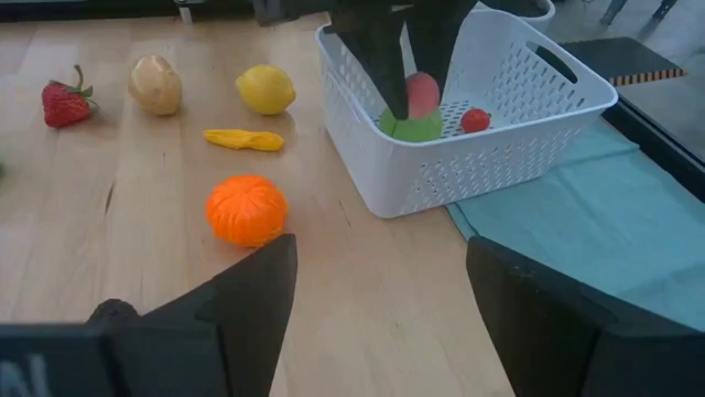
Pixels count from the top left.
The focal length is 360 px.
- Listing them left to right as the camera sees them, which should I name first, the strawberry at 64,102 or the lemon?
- the strawberry
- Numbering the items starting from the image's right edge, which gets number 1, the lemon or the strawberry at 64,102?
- the lemon
